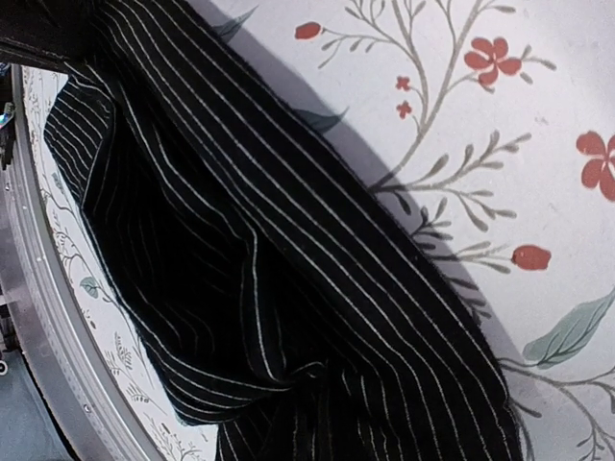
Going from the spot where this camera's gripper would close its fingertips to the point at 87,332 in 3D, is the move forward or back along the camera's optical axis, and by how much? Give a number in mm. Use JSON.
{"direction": "forward", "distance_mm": 133}

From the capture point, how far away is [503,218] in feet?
0.217

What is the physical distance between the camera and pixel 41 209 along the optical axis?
0.239 m

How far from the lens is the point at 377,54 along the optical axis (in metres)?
0.073

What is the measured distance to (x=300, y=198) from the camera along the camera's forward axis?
0.268 feet

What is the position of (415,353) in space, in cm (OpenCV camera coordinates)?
(2.7, 3.2, 7.6)

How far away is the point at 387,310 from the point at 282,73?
7.0 cm

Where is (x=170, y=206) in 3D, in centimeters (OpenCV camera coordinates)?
(-4.5, -0.7, 10.1)

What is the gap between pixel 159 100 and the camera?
3.84 inches

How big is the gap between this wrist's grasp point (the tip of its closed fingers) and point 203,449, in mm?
111

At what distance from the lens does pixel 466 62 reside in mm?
63

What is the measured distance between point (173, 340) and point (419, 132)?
0.286 feet

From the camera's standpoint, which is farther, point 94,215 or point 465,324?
point 94,215

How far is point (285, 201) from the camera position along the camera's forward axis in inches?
3.26

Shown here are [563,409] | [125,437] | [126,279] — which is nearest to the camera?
[563,409]

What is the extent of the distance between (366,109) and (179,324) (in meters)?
0.079

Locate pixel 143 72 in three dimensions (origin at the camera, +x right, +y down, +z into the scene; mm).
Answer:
(-60, -57, 100)

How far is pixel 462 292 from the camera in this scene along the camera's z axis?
0.242 feet

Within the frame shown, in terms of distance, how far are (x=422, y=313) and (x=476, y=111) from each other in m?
0.049

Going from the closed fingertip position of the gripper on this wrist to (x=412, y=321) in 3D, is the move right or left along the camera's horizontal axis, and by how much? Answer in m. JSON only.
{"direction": "right", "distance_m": 0.024}

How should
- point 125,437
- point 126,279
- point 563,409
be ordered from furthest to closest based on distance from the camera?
point 125,437 > point 126,279 > point 563,409

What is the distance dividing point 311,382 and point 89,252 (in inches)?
6.20

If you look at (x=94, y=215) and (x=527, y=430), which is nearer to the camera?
(x=527, y=430)

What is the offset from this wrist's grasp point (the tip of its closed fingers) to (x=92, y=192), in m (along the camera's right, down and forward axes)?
(-0.075, -0.064, 0.001)

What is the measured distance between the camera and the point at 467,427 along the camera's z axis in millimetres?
70

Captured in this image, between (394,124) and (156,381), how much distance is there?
172mm

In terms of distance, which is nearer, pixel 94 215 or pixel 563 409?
pixel 563 409
